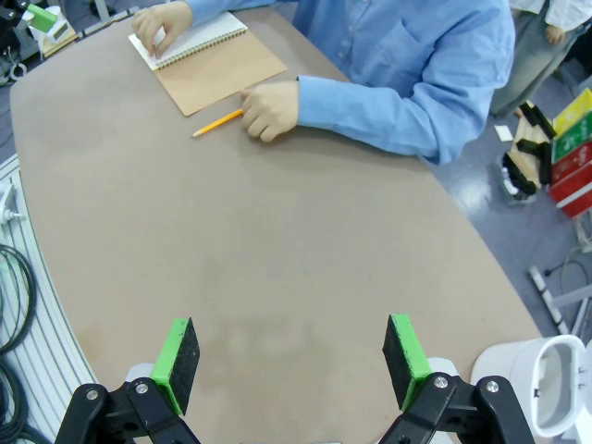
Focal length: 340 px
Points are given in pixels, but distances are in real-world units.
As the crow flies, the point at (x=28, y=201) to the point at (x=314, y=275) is 47.3cm.
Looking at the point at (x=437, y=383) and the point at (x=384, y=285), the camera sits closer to the point at (x=437, y=383).
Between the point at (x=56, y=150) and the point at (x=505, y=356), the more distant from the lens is the point at (x=56, y=150).
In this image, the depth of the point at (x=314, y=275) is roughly 44.6cm.
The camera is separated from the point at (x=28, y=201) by 42.1cm.
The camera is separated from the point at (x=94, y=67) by 52.3cm.
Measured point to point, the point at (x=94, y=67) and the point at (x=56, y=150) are 19.9cm apart.
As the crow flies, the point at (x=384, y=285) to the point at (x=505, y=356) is 20.2cm.
